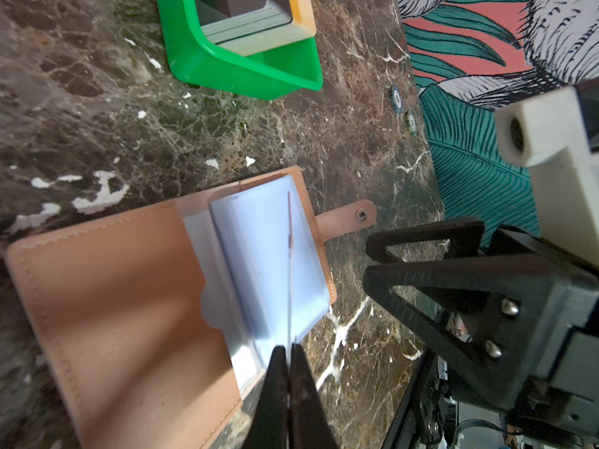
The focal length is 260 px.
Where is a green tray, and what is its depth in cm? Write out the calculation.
Position in the image: (226, 72)
Endpoints: (161, 25), (321, 88)
Span in the image = √((321 - 161)² + (88 - 25)²) = 172 px
True span ≈ 9.4 cm
Depth = focal length × true span / span in the image = 260 × 9.4 / 172 = 14.2 cm
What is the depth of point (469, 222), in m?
0.177
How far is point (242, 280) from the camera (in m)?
0.143
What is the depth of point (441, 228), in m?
0.182
